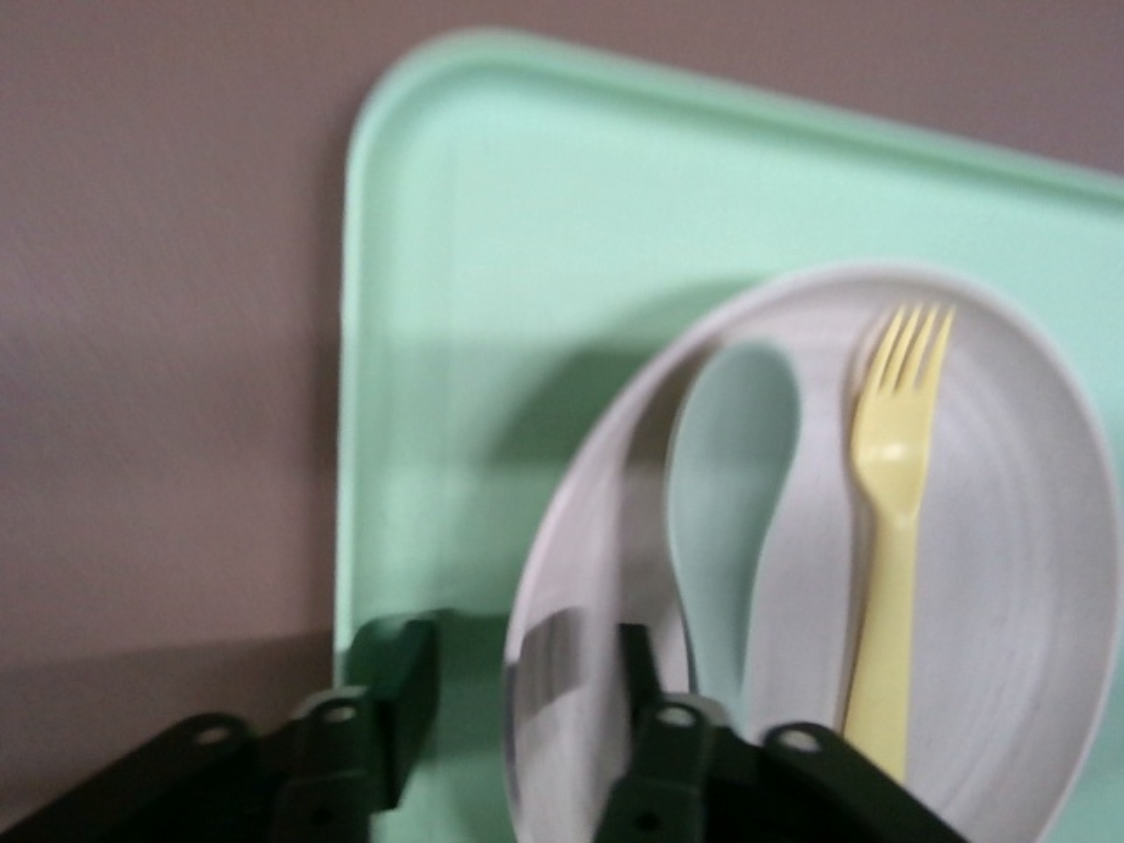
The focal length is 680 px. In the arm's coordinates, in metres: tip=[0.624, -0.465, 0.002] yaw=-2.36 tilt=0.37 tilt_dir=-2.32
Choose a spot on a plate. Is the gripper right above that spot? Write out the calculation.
Plate: at (1021, 522)
Where the gripper would land: (524, 686)
Error right in the image: about 0.161 m
Error up in the image: about 0.026 m
Image right, in the arm's axes = (cos(yaw), sin(yaw)) = (cos(-2.36), sin(-2.36)) = (-0.710, -0.704)
Image up, in the arm's axes = (-sin(yaw), cos(yaw)) = (0.704, -0.710)
Move = error right * image right + error up * image up = 0.161 * (-0.710, -0.704) + 0.026 * (0.704, -0.710) = (-0.096, -0.132) m
Target = tip + move = (0.624, -0.465) + (-0.096, -0.132) = (0.528, -0.597) m
Length of the move = sqrt((-0.096)^2 + (-0.132)^2) = 0.163 m
Lined up (within 0.02 m)? 0.163 >= 0.02, so no
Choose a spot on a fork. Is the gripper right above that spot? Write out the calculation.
Fork: at (891, 429)
Where the gripper would land: (524, 686)
Error right in the image: about 0.107 m
Error up in the image: about 0.058 m
Image right, in the arm's axes = (cos(yaw), sin(yaw)) = (cos(-2.36), sin(-2.36)) = (-0.710, -0.704)
Image up, in the arm's axes = (-sin(yaw), cos(yaw)) = (0.704, -0.710)
Move = error right * image right + error up * image up = 0.107 * (-0.710, -0.704) + 0.058 * (0.704, -0.710) = (-0.035, -0.117) m
Target = tip + move = (0.624, -0.465) + (-0.035, -0.117) = (0.589, -0.582) m
Length of the move = sqrt((-0.035)^2 + (-0.117)^2) = 0.122 m
Lined up (within 0.02 m)? 0.122 >= 0.02, so no
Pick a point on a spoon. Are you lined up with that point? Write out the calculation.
Spoon: at (734, 431)
Where the gripper would land: (524, 686)
Error right in the image: about 0.051 m
Error up in the image: about 0.061 m
Image right, in the arm's axes = (cos(yaw), sin(yaw)) = (cos(-2.36), sin(-2.36)) = (-0.710, -0.704)
Image up, in the arm's axes = (-sin(yaw), cos(yaw)) = (0.704, -0.710)
Move = error right * image right + error up * image up = 0.051 * (-0.710, -0.704) + 0.061 * (0.704, -0.710) = (0.007, -0.079) m
Target = tip + move = (0.624, -0.465) + (0.007, -0.079) = (0.631, -0.544) m
Length of the move = sqrt(0.007^2 + (-0.079)^2) = 0.079 m
Lined up (within 0.02 m)? 0.079 >= 0.02, so no
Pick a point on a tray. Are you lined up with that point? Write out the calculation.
Tray: at (559, 202)
Where the gripper would land: (524, 686)
Error right in the image: about 0.011 m
Error up in the image: about 0.115 m
Image right, in the arm's axes = (cos(yaw), sin(yaw)) = (cos(-2.36), sin(-2.36)) = (-0.710, -0.704)
Image up, in the arm's axes = (-sin(yaw), cos(yaw)) = (0.704, -0.710)
Move = error right * image right + error up * image up = 0.011 * (-0.710, -0.704) + 0.115 * (0.704, -0.710) = (0.073, -0.089) m
Target = tip + move = (0.624, -0.465) + (0.073, -0.089) = (0.697, -0.554) m
Length of the move = sqrt(0.073^2 + (-0.089)^2) = 0.115 m
Lined up (within 0.02 m)? 0.115 >= 0.02, so no
